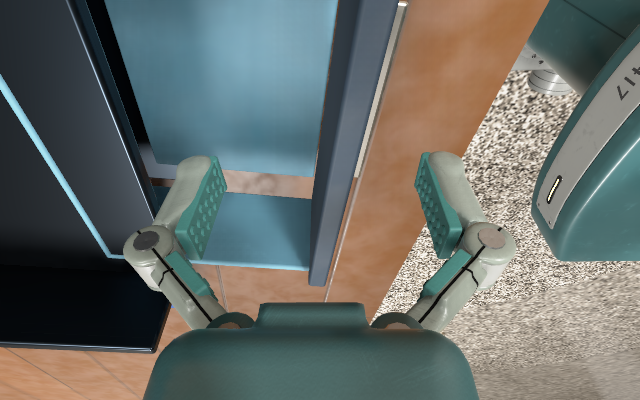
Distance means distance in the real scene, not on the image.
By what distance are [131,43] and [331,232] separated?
0.513ft

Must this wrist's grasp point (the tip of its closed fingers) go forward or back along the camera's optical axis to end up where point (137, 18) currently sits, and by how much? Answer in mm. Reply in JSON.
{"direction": "forward", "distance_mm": 59}

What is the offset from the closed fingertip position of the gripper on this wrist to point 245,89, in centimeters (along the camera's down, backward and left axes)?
(-5.8, -8.8, 4.7)

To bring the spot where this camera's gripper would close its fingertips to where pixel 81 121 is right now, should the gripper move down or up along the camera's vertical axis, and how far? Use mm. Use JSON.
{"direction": "up", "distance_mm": 19}

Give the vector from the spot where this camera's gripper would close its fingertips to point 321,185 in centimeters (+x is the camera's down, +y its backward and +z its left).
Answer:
(0.4, -4.3, -0.1)

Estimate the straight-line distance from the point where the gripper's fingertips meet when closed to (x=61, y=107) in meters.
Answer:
0.099

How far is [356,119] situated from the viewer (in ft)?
0.378

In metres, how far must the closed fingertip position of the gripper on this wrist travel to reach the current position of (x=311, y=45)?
0.103

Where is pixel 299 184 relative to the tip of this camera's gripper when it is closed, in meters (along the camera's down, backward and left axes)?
(-0.003, -0.176, 0.018)

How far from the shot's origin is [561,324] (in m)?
2.559

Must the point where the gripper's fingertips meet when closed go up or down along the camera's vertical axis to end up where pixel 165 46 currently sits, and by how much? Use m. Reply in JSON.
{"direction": "up", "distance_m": 0.077}

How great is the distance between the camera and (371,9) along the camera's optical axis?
3.53 inches

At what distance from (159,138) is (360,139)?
17.5 cm

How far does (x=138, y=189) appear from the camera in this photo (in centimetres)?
15.4

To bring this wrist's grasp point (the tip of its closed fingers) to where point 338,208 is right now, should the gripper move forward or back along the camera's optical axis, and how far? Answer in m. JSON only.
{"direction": "forward", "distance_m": 0.030}

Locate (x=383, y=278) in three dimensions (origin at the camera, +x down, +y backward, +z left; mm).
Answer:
(99, -416, -80)

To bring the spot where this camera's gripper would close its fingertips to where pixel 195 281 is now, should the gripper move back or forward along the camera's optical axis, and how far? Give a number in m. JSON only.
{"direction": "back", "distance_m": 0.038}

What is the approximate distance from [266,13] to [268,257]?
138 mm

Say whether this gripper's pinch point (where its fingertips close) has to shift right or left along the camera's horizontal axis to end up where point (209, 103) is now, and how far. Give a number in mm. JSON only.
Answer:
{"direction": "left", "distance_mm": 72}

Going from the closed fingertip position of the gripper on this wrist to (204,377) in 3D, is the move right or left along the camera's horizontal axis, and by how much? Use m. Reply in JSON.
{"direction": "left", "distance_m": 0.019}
